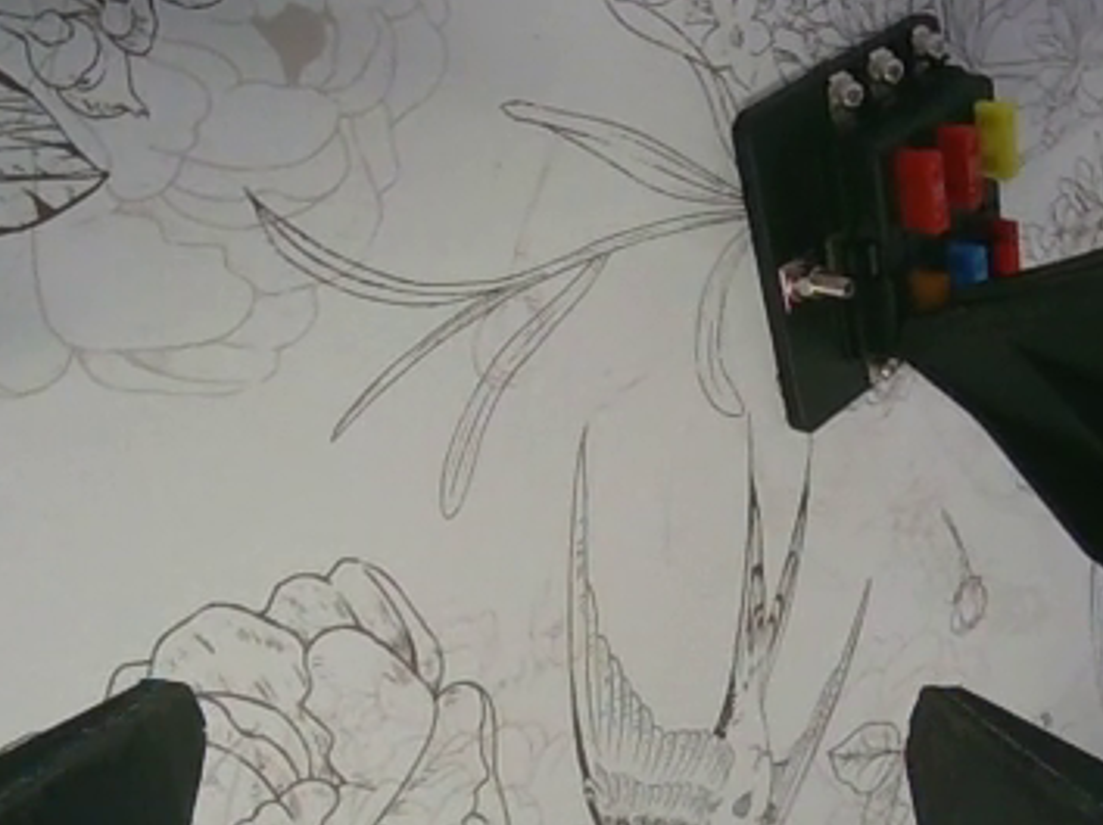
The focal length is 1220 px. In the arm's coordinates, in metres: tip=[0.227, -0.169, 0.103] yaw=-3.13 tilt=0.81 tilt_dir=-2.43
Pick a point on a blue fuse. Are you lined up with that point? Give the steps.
Blue fuse: at (970, 259)
Going straight down, the gripper lands at: (189, 498)
Error right in the image ≈ 0.190 m
Error up in the image ≈ 0.028 m
Image right, in the arm's axes = (cos(yaw), sin(yaw)) = (cos(-3.13), sin(-3.13)) = (-1.000, -0.012)
Image up, in the arm's axes = (-sin(yaw), cos(yaw)) = (0.012, -1.000)
Move = error right × image right + error up × image up = 0.190 × (-1.000, -0.012) + 0.028 × (0.012, -1.000) = (-0.190, -0.030) m
Goal = tip + move = (0.227, -0.169) + (-0.190, -0.030) = (0.037, -0.199) m
Distance to move = √((-0.190)² + (-0.030)²) = 0.192 m
Lined up (within 0.02 m)? 0.192 ≥ 0.02, so no
